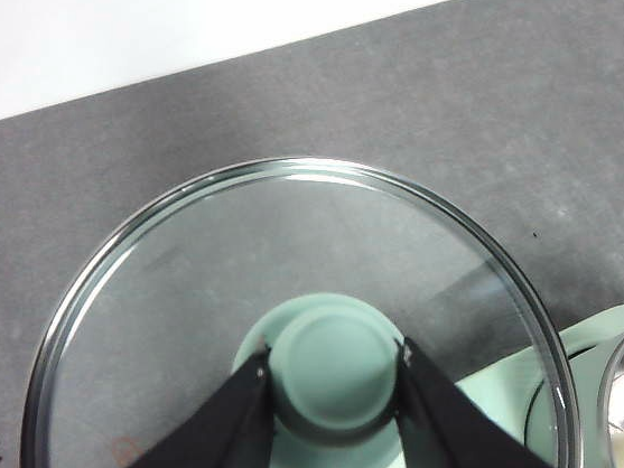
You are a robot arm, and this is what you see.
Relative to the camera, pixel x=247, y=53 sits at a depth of 52 cm.
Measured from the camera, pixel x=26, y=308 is 40 cm away.
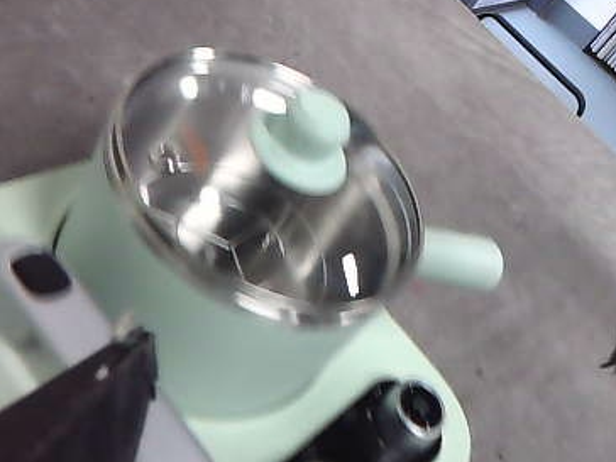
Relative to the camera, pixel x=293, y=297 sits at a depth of 33 cm.
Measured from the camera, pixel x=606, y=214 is 81 cm away.
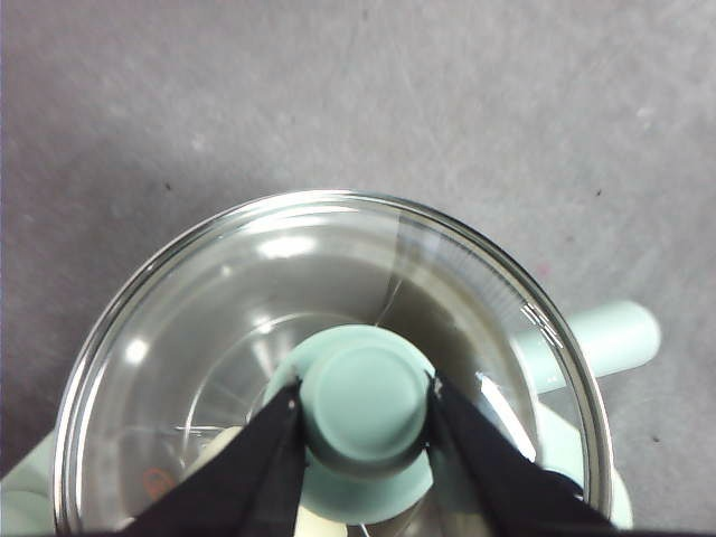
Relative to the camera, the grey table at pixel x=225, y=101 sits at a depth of 38 cm.
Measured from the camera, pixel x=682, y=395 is 36 cm away.
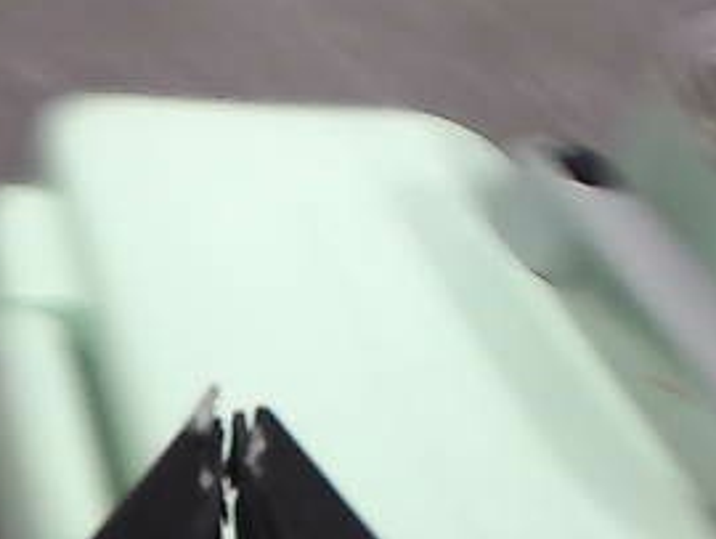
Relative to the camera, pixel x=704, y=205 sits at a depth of 37 cm.
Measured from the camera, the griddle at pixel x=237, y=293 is 33 cm away.
